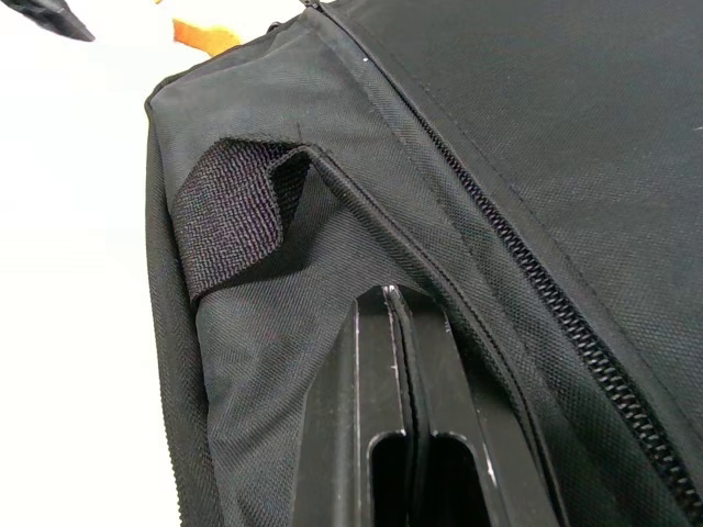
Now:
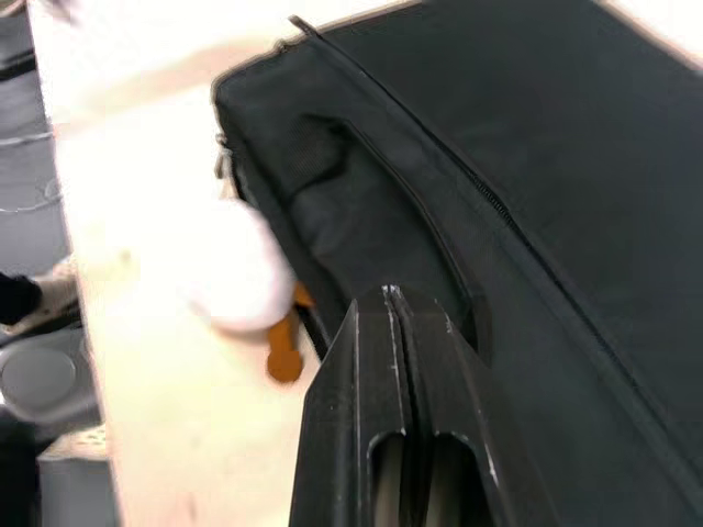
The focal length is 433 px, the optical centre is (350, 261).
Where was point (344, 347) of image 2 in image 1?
on the gripper
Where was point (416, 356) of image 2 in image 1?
on the gripper
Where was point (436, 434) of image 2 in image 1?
on the gripper
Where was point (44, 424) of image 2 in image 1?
out of view
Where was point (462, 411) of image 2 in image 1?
on the gripper
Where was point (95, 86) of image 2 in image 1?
out of view
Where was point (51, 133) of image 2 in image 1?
out of view
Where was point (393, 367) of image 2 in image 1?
on the gripper
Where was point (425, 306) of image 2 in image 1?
on the gripper
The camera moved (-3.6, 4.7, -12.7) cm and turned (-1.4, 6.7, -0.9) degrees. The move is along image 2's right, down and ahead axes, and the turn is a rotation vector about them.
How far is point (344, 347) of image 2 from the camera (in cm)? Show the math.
In image 1: it moves with the camera, so can't triangulate
Depth by eye ~ 7.3 cm
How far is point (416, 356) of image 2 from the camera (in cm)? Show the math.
In image 1: it moves with the camera, so can't triangulate
Depth by eye ~ 6.9 cm
